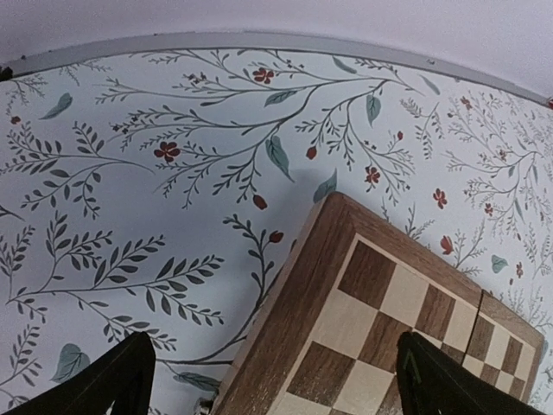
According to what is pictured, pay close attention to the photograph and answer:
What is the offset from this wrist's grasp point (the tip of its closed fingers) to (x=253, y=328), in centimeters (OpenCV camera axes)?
(-1.1, 1.5, 5.2)

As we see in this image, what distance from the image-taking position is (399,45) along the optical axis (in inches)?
11.04

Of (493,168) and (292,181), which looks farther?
(493,168)

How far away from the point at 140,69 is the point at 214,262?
14.6 cm

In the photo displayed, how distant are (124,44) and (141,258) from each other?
175 mm

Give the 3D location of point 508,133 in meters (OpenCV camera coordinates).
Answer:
(0.301, -0.089, 0.289)

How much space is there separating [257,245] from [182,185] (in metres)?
0.057

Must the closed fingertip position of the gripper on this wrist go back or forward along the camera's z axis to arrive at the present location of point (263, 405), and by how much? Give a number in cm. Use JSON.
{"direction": "forward", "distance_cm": 3.0}

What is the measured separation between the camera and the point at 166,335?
0.145m

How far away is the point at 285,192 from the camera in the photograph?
0.186 m

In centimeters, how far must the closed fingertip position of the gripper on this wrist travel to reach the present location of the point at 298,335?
4.9

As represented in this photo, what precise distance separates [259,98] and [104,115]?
10.9 cm

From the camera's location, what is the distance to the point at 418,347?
78 mm

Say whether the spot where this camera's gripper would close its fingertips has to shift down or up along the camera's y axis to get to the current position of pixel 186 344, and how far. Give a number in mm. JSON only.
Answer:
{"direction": "down", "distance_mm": 27}

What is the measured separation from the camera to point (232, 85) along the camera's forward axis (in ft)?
0.650

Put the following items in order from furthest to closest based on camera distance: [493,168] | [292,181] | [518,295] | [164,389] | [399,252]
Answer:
[493,168], [518,295], [292,181], [399,252], [164,389]

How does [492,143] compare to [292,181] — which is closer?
[292,181]

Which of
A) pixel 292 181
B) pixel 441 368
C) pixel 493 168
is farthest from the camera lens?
pixel 493 168

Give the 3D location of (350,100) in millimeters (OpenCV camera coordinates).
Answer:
(61, -82, 222)

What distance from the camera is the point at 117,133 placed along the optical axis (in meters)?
0.168

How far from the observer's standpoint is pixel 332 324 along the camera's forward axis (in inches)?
5.67

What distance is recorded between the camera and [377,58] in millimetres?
250

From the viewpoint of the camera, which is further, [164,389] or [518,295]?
[518,295]

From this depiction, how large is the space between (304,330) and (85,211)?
141 mm

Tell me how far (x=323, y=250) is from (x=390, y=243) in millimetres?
44

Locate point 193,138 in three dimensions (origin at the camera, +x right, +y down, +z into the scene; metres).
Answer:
(-0.051, -0.041, 0.180)

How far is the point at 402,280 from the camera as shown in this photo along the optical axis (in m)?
0.161
